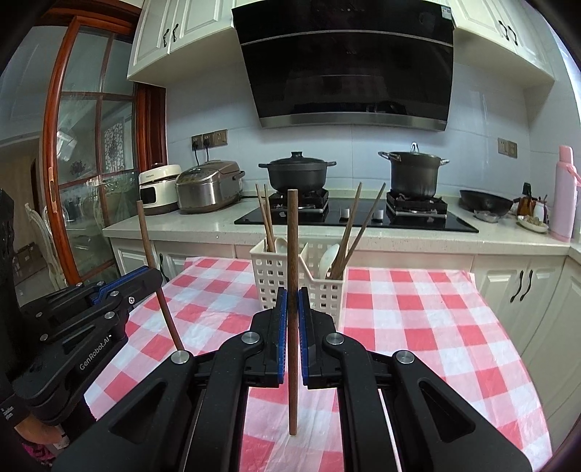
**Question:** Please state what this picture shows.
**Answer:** The picture shows a robotic gripper holding a slender wooden stick upright in a kitchen, in front of a table with a checked cloth and a white utensil holder.

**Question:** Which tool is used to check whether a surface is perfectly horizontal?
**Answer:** A spirit level.

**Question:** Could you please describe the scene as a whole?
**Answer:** The scene is a kitchen with pale cabinets, a light countertop and a large black range hood above a stove bearing cookware. In the foreground, black gripper jaws hold a wooden stick above a surface covered with a pink and white checked cloth, on which a white container of utensils stands. A wooden-framed glass door is open on the left.

**Question:** For the log: distance between point (430, 71) and the spot seen at (276, 276)? Measure in centimeters. Return JSON.
**Answer:** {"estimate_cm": 99.8}

**Question:** What's the distance to point (153, 229) from the camera position? Measure in centimeters. Return JSON.
**Answer:** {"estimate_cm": 73.1}

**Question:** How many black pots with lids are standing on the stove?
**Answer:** There are two black pots with lids on the stove.

**Question:** depth of point (231, 157)
Measure in centimeters. Return JSON.
**Answer:** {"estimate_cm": 117.5}

**Question:** Kindly provide the distance between point (231, 157) and the red-and-white checked cloth seen at (418, 327). Measure in centimeters. Return JSON.
**Answer:** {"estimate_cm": 118.8}

